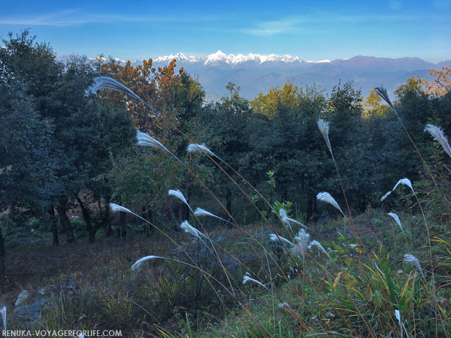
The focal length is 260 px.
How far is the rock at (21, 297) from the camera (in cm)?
488.1
